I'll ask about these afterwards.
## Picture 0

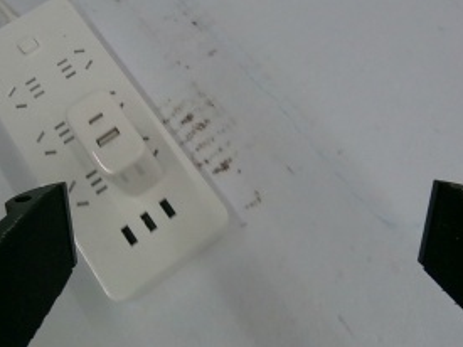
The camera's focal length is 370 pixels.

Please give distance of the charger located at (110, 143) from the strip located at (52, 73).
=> 72 mm
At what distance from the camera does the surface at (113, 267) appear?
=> 209 mm
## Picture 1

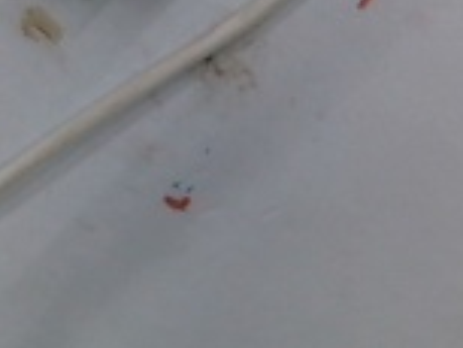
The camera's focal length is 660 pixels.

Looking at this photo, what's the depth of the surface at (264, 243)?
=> 238 mm
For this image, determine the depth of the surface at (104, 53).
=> 229 mm
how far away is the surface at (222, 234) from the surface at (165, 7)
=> 83 mm
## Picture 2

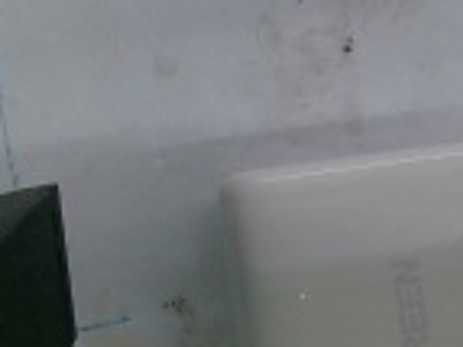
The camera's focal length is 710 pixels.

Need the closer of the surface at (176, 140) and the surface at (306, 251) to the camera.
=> The surface at (306, 251)
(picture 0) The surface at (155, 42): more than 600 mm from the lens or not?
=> No
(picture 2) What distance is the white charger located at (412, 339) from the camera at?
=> 90 mm
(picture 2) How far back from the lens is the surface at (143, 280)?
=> 122 mm
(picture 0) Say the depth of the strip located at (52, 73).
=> 246 mm
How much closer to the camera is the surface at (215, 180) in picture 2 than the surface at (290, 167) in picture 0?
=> 142 mm
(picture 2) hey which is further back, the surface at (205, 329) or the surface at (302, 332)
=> The surface at (205, 329)
